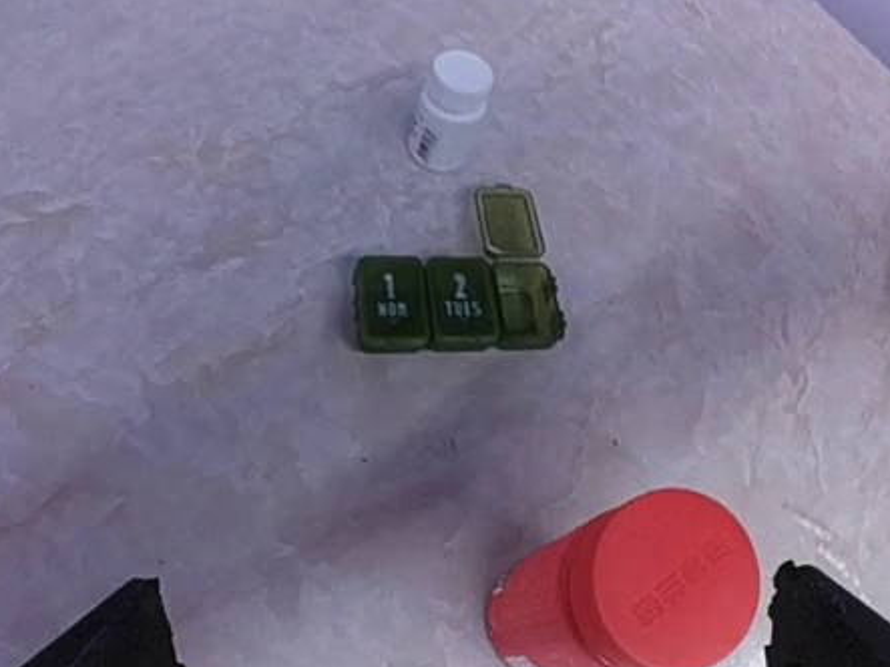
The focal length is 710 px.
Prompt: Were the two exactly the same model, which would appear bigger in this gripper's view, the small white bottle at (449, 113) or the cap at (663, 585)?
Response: the cap

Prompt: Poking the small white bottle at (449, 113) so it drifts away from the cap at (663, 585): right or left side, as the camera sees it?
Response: right

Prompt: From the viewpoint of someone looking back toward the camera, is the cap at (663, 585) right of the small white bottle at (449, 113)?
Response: no

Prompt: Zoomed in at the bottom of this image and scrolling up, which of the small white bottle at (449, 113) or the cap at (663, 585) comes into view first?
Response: the cap

